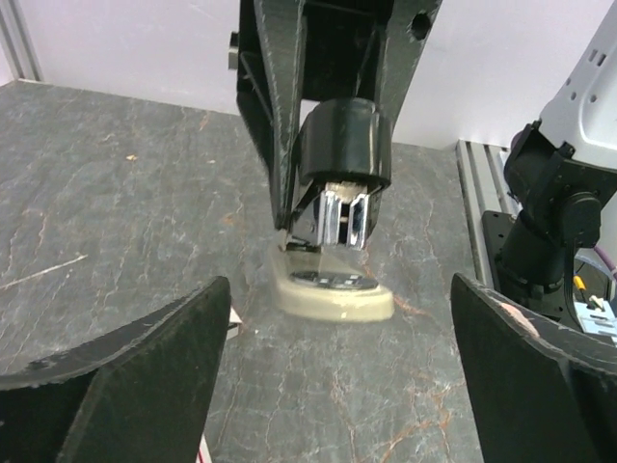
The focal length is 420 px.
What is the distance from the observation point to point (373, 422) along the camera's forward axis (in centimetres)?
28.9

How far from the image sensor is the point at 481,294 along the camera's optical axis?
0.377 ft

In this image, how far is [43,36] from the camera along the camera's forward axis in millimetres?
696

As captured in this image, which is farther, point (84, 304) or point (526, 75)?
point (526, 75)

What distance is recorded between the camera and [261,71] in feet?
0.575

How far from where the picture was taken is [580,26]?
1.734ft

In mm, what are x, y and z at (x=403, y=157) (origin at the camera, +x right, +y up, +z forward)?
(139, 108, 601)

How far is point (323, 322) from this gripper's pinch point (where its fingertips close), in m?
0.213

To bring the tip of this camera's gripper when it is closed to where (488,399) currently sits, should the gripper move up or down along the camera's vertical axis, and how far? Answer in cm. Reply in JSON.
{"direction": "down", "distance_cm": 2.7}

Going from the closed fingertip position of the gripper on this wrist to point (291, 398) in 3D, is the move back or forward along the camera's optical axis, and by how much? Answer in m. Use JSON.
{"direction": "forward", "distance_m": 0.151}

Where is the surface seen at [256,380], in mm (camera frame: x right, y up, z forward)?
(-37, -109, 309)

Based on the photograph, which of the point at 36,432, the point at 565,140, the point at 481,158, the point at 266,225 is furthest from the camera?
the point at 481,158

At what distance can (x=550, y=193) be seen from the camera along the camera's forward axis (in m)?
0.318

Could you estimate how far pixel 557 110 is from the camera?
320 millimetres

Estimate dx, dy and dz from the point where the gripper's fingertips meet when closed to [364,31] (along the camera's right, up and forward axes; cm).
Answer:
(1.2, 10.2, 2.3)

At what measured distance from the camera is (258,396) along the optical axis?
0.982 ft

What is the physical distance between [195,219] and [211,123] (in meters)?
0.233

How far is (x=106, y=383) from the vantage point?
7.4 centimetres

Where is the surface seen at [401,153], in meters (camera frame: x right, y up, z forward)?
(0.138, 0.115, 0.608)

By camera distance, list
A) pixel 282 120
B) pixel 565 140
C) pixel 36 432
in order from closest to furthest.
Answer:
pixel 36 432, pixel 282 120, pixel 565 140

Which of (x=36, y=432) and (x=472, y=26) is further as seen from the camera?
(x=472, y=26)

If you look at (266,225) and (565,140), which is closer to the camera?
(565,140)

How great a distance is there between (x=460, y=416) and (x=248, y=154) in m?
0.411

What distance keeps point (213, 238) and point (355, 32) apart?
295 mm

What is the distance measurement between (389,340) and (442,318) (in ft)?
0.189

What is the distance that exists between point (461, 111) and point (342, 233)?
1.929ft

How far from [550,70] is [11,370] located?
0.698 meters
